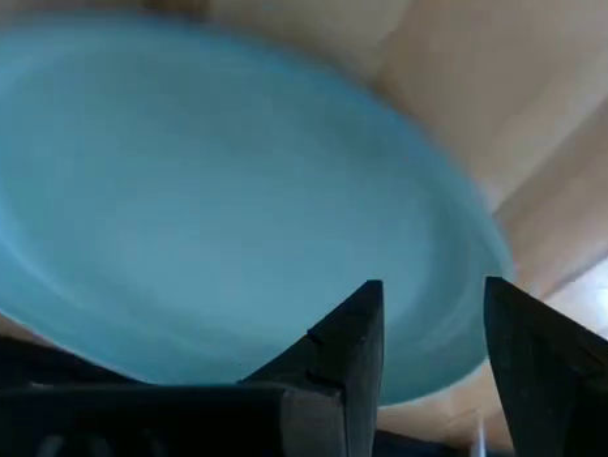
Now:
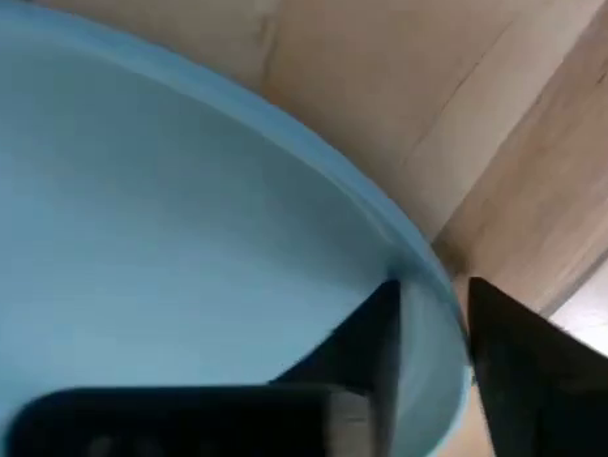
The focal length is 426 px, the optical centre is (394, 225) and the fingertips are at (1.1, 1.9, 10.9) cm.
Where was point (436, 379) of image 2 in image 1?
[471, 331]
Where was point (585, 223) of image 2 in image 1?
out of view
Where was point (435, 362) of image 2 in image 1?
[474, 318]
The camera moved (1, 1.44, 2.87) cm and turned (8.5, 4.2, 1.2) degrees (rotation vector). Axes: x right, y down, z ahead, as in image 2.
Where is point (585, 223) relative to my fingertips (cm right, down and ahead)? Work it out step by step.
Match in image 1: out of view, so can't triangulate
Estimated depth ≈ 10.1 cm
Right of the camera = (x − centre x) × depth ÷ focal length = (585 − 394) × 10.1 ÷ 426 = 4.5 cm
Down from the camera = (y − centre y) × depth ÷ focal length = (223 − 225) × 10.1 ÷ 426 = 0.0 cm
Offset = (right, down, depth) − fingertips = (4.5, 0.0, 10.1) − (1.1, 1.9, 10.9) = (3.4, -1.9, -0.8) cm
Between the fingers? no
